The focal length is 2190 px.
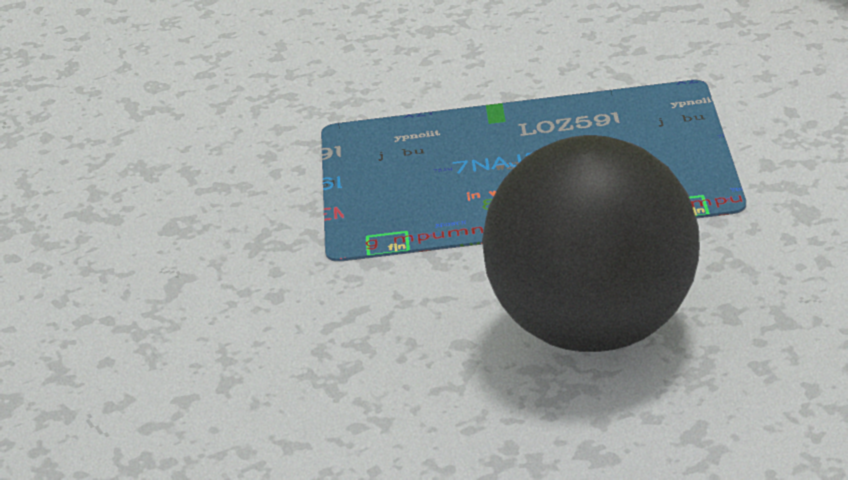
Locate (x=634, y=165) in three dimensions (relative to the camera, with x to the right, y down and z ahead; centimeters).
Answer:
(3.7, -1.3, 38.9)

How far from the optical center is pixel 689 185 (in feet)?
1.473

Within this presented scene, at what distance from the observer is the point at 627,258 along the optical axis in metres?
0.382

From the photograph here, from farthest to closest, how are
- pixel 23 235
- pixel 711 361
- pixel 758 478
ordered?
pixel 23 235 → pixel 711 361 → pixel 758 478

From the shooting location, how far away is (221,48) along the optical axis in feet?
1.714

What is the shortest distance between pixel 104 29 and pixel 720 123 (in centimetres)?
16.0

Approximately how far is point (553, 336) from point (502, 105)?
10.3cm

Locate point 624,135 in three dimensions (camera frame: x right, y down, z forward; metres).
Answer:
(0.043, -0.022, 0.468)

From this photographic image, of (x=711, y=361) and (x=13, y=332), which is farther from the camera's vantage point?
(x=13, y=332)

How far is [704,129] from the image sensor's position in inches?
18.37

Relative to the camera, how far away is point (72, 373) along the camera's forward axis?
41.9 cm

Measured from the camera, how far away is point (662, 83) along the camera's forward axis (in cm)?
48.5

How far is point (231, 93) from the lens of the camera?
504 mm

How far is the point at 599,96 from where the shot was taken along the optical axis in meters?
0.483

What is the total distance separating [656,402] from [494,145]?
0.096 m

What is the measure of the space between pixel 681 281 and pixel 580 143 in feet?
0.101

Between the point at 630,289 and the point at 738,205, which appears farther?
the point at 738,205
